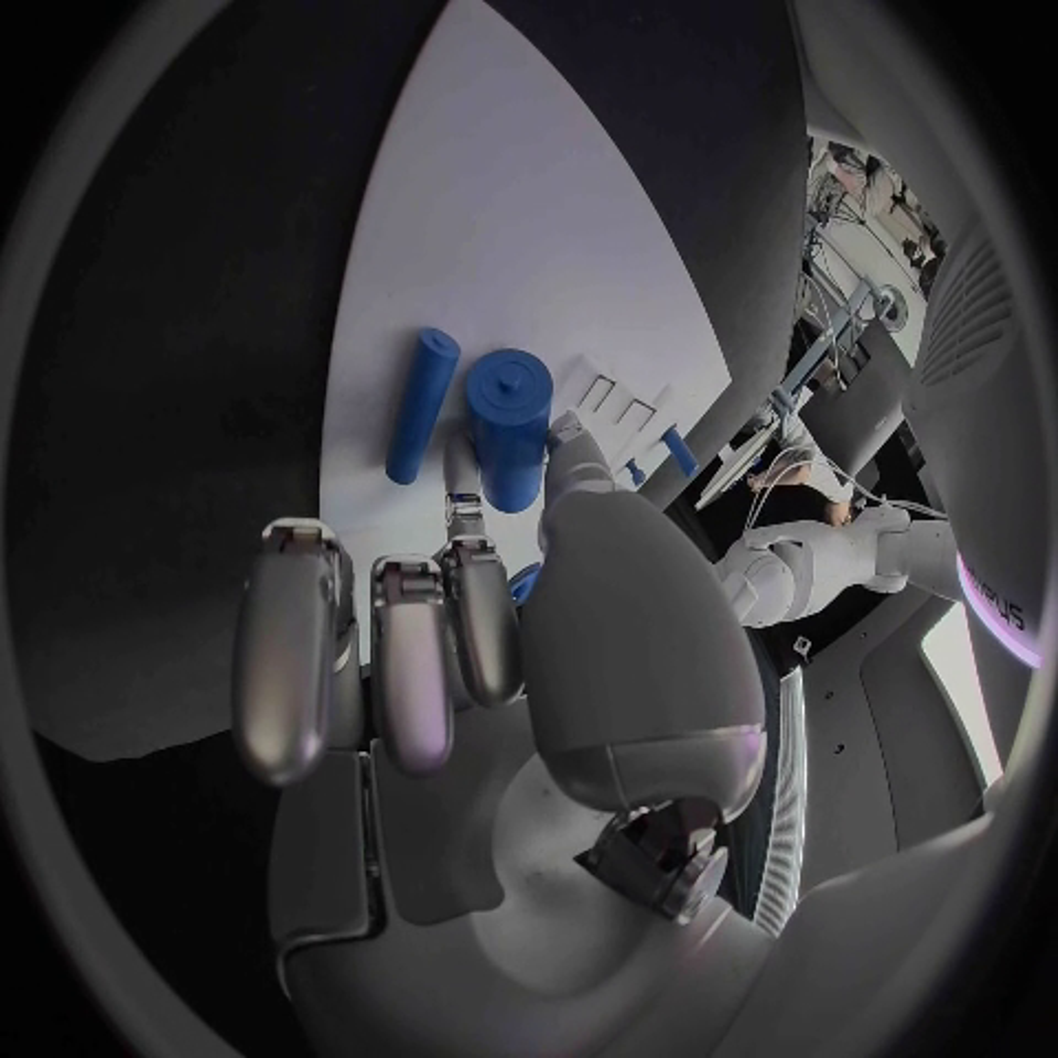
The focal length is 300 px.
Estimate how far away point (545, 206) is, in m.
0.077
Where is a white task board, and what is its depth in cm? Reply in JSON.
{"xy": [497, 210], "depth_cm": 7.1}
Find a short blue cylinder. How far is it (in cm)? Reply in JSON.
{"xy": [508, 391], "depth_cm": 10.7}
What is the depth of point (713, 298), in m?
0.165
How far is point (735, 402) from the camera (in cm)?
38.7
